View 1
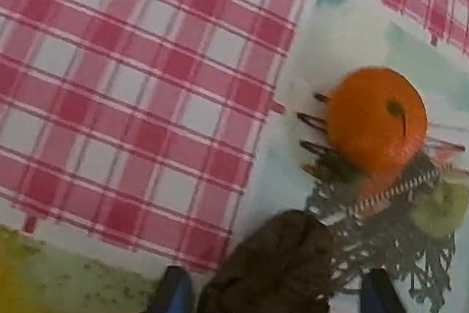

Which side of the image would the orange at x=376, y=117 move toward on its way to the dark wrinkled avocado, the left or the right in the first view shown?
left
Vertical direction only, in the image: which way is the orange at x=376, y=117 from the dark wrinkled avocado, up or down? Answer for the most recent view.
up
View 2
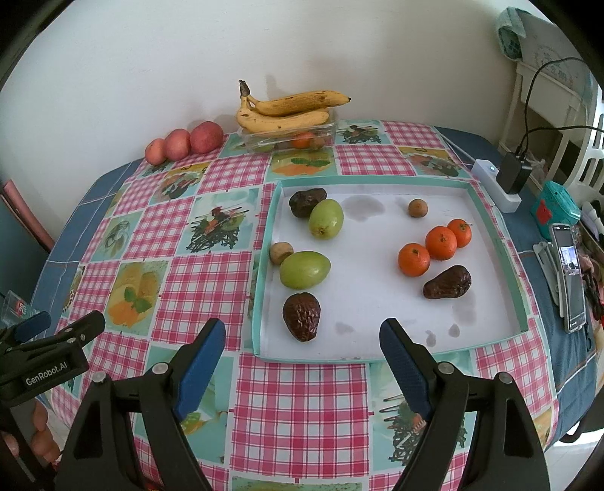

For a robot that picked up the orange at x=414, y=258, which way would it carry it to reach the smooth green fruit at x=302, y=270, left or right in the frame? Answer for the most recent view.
left
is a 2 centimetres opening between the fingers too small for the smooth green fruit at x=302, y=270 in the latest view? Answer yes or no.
Yes
